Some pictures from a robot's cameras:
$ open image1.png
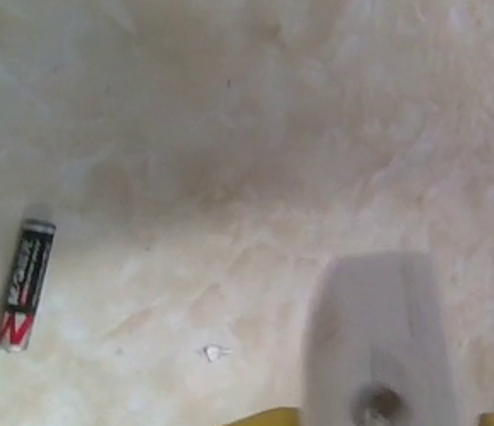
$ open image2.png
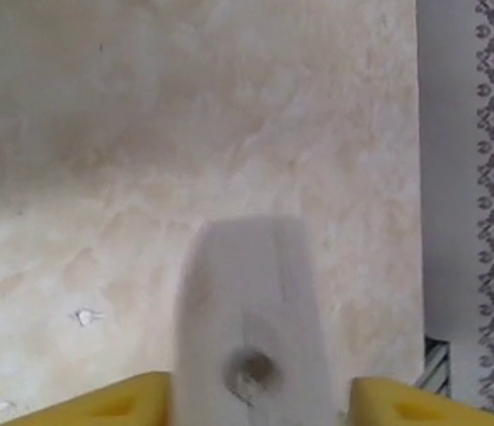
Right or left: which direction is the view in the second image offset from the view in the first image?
Right
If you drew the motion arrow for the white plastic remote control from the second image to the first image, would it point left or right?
Right
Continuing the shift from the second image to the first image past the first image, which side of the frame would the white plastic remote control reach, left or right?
Right
